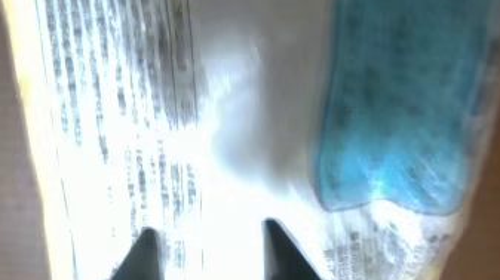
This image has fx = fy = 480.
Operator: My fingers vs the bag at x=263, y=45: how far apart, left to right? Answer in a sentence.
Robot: Lining my fingers up with the bag at x=263, y=45 takes a sideways move of 0.7 in right.
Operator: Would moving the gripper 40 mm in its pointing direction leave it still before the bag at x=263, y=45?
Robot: yes
